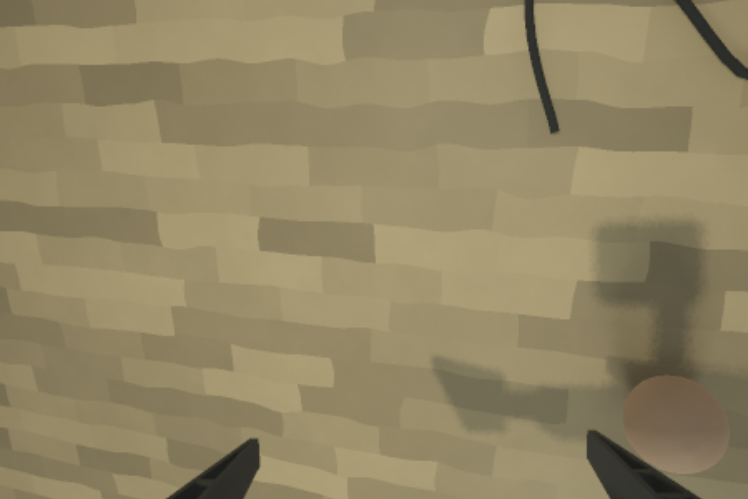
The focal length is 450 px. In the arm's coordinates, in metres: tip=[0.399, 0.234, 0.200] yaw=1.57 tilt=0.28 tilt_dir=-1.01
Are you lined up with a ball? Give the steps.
Ball: at (675, 424)
Spot straight below the gripper: (480, 282)
Gap right in the picture: about 0.115 m
Gap up in the picture: about -0.061 m
Picture right, in the arm's axes = (cos(yaw), sin(yaw)) = (cos(1.57), sin(1.57)) = (0.001, 1.000)
Picture up, in the arm's axes = (-sin(yaw), cos(yaw)) = (-1.000, 0.001)
Move = gap right * picture right + gap up * picture up = 0.115 * (0.001, 1.000) + (-0.061) * (-1.000, 0.001) = (0.061, 0.115) m
Goal = tip + move = (0.399, 0.234) + (0.061, 0.115) = (0.460, 0.349) m
Length of the move = sqrt(0.061^2 + 0.115^2) = 0.130 m
Lined up (within 0.02 m)? 0.130 >= 0.02, so no
